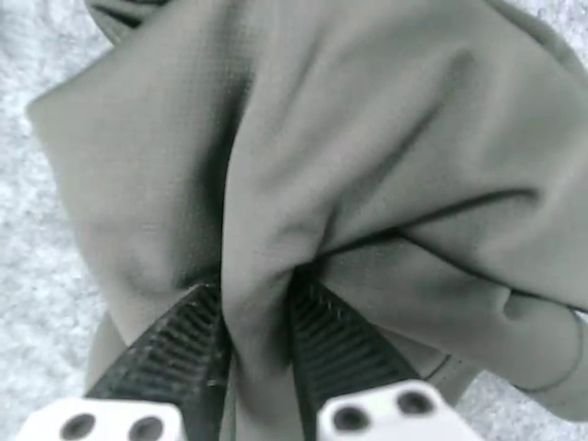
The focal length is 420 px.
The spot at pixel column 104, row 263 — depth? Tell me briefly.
It's 108 mm away.
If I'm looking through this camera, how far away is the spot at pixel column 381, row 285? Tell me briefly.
It's roughly 118 mm from the lens.
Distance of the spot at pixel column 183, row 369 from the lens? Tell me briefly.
About 88 mm.
